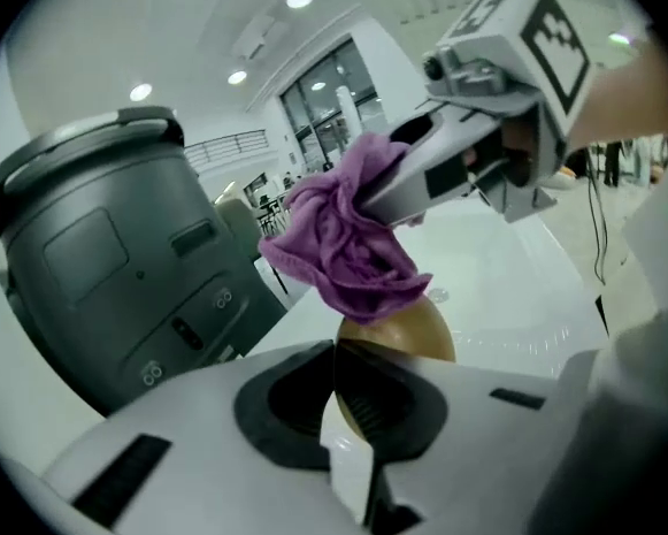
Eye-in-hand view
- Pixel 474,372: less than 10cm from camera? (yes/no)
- Yes
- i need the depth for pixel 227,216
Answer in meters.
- 0.866m
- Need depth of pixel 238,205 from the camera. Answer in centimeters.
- 90.5cm
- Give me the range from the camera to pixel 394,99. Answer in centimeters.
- 273.5cm
